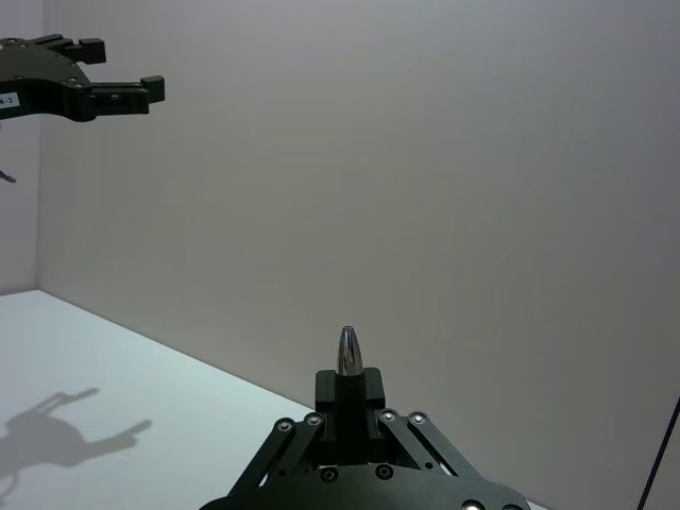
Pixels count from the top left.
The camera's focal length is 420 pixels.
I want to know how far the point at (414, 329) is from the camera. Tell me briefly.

It's 49.9 cm away.

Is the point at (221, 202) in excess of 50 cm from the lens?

Yes

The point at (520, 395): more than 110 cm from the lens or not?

No

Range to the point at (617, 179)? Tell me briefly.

Looks like 38.6 cm.

